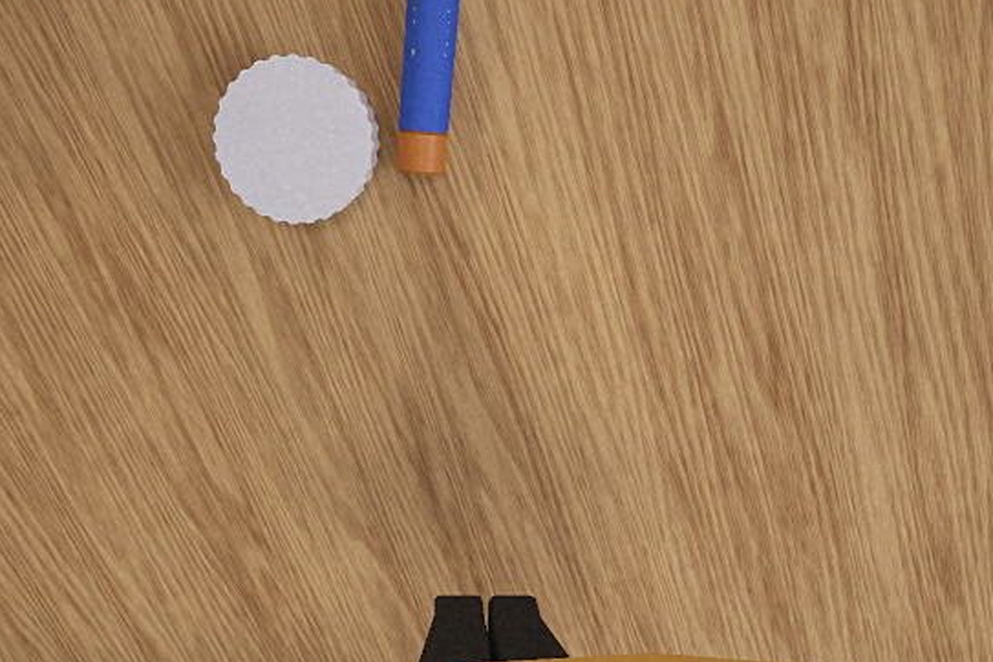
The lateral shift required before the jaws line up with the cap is 4 cm left.
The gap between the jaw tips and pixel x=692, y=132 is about 19 cm.
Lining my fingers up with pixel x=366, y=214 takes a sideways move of 2 cm left.
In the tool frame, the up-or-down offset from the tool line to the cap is 5 cm up.
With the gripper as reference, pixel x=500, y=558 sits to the right.
